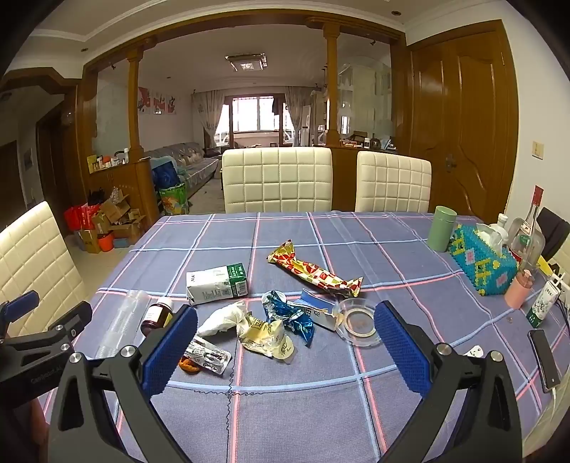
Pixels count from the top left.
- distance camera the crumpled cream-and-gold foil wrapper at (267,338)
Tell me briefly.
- Measured from the camera, the crumpled cream-and-gold foil wrapper at (267,338) is 26.8 centimetres away.
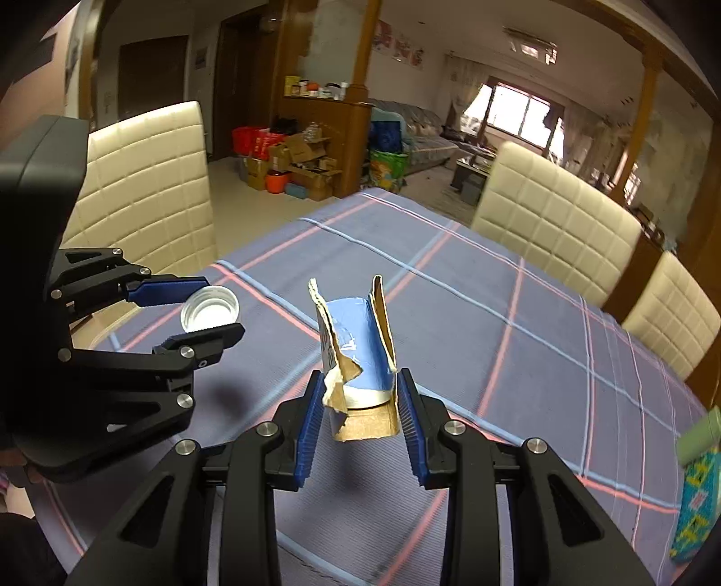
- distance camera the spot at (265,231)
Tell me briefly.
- Measured from the camera, the spot at (265,231) is 180.4 centimetres away.
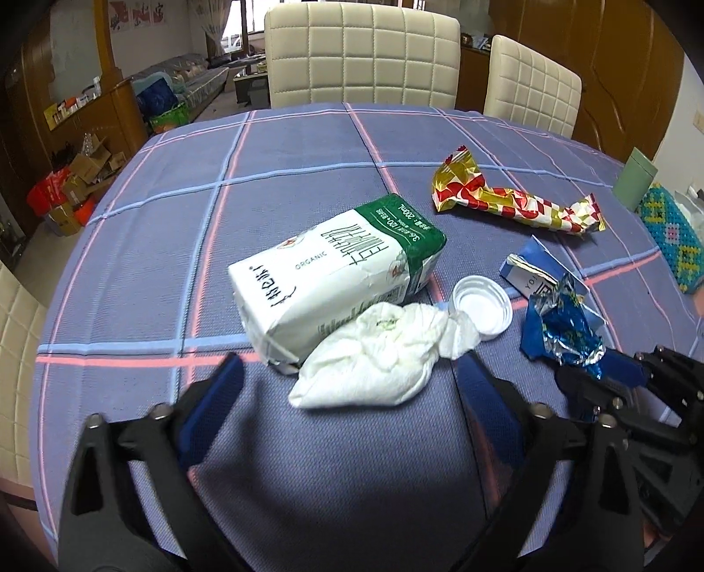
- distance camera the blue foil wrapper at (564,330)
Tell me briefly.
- Measured from the camera, the blue foil wrapper at (564,330) is 11.8 centimetres away.
